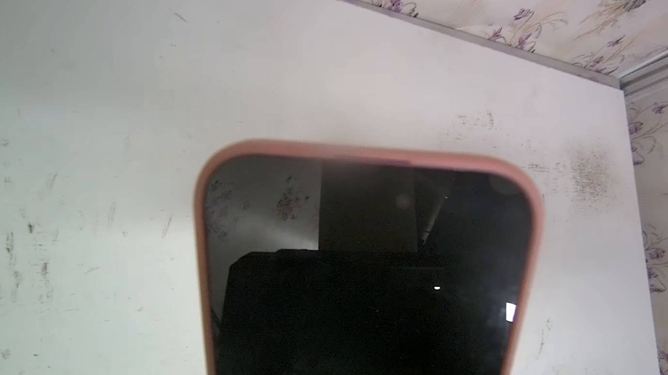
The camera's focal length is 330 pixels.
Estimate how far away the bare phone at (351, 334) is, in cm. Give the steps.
Real size ≈ 7.2 cm
Endpoints: (205, 334), (516, 334)
Size in pixels = 516 - 205 = 311 px
Depth = focal length × real size / size in pixels = 330 × 7.2 / 311 = 7.6 cm
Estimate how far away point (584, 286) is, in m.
0.488
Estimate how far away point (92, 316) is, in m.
0.233
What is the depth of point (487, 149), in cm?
42.8
